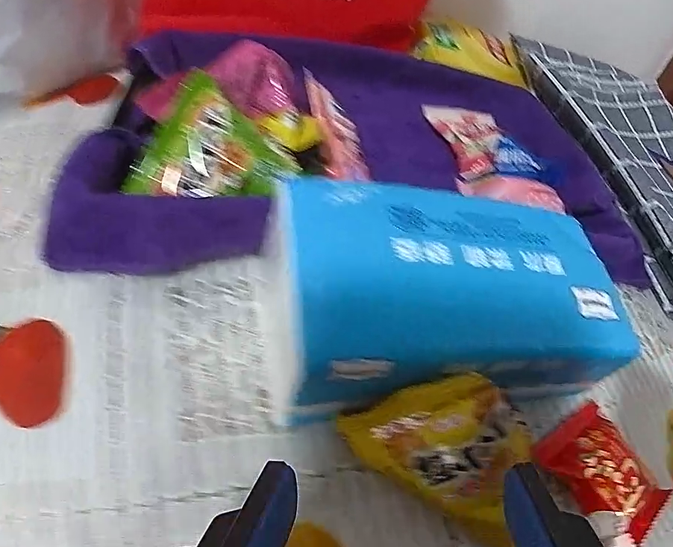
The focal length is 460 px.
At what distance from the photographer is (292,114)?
0.237 meters

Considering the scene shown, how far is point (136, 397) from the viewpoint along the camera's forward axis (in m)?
0.169

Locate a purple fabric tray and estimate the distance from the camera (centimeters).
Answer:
(148, 239), 19.3 centimeters

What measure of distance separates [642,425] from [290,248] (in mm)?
219

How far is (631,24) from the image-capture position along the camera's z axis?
1.564 ft

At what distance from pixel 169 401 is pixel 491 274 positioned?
136 mm

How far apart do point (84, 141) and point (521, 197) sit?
0.249 m

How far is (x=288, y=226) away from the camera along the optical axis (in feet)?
0.542

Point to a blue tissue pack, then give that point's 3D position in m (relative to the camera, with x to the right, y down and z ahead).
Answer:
[445, 285], at (0.039, 0.004, 0.160)

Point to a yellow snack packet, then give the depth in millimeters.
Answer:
(445,440), 143 millimeters

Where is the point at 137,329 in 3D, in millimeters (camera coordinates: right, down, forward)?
(-88, 21, 188)

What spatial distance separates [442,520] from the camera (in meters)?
0.160

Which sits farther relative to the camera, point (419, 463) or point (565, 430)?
point (565, 430)

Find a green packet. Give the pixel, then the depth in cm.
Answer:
(198,151), 20.0 cm

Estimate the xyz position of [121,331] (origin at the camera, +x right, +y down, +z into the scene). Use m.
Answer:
(-0.095, 0.022, 0.186)

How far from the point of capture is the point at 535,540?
0.249 ft

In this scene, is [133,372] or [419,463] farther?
[133,372]

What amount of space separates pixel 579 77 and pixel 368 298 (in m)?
0.439

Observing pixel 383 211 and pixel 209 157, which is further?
pixel 209 157

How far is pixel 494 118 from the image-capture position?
1.230ft

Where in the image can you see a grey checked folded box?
(646,164)

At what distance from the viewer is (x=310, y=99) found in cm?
27.2
